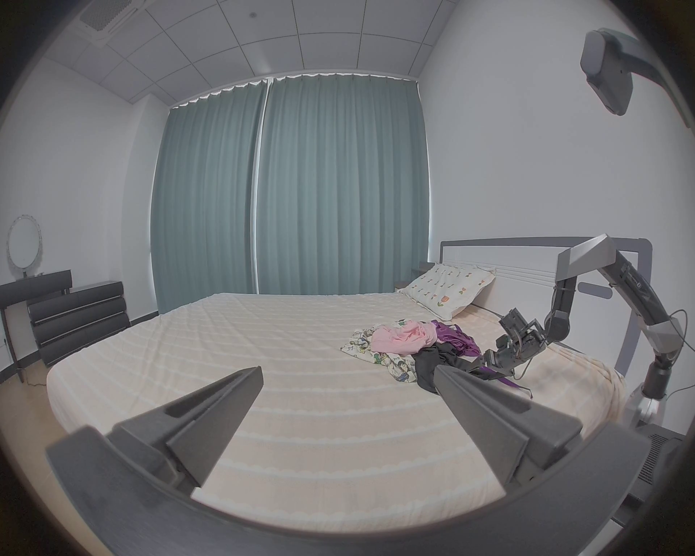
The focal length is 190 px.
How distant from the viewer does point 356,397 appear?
0.43 metres

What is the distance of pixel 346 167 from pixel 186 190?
185.6 centimetres

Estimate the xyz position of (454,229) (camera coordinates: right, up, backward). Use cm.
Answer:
(87.1, 39.4, -136.9)

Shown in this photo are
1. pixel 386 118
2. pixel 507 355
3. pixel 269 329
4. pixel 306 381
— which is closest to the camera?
pixel 507 355

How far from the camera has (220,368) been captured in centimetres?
50.1

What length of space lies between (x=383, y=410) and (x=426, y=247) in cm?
177.4

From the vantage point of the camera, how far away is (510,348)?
0.35 m

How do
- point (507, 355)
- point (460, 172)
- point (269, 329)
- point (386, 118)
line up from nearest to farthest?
point (507, 355), point (269, 329), point (460, 172), point (386, 118)

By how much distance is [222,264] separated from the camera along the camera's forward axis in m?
1.79

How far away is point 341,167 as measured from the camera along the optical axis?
1710 millimetres

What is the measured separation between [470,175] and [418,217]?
74.9 centimetres

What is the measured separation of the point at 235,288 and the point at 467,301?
6.781 feet

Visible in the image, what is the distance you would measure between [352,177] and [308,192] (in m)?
0.45

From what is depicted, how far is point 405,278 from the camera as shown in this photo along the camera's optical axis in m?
1.97

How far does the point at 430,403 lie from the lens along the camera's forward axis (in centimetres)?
39.1

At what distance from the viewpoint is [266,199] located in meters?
1.72

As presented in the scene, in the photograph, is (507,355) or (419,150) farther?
(419,150)

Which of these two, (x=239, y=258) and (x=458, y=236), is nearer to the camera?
(x=458, y=236)

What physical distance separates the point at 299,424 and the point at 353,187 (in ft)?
6.11

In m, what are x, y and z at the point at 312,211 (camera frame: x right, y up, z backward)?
(-0.338, 0.649, -1.765)

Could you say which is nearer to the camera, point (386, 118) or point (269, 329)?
point (269, 329)

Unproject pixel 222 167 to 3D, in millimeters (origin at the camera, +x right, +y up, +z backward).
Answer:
(-1354, 1205, -1640)

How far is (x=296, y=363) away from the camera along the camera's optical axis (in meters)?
0.57
